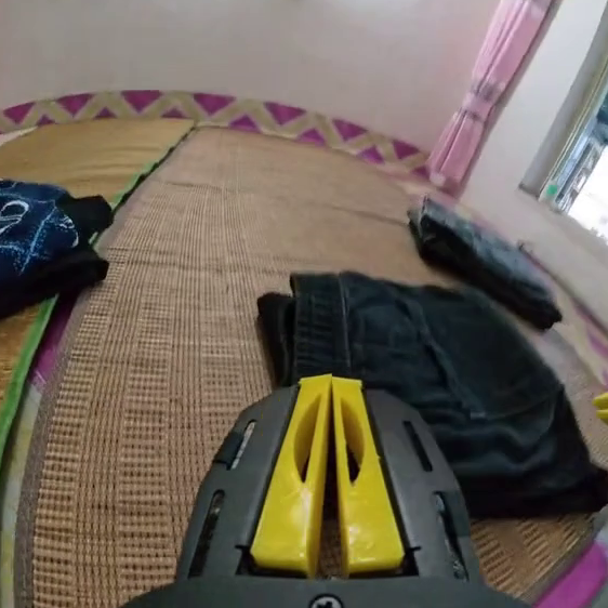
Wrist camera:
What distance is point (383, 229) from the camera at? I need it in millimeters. 766 mm or so.
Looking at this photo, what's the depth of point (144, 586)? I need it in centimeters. Close to 12.2 cm.
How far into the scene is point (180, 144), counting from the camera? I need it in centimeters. I'd estimate 111.0 cm.
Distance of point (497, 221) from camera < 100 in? Yes
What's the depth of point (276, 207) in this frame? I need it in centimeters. It's 69.5 cm away.
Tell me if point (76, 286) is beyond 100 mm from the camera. Yes
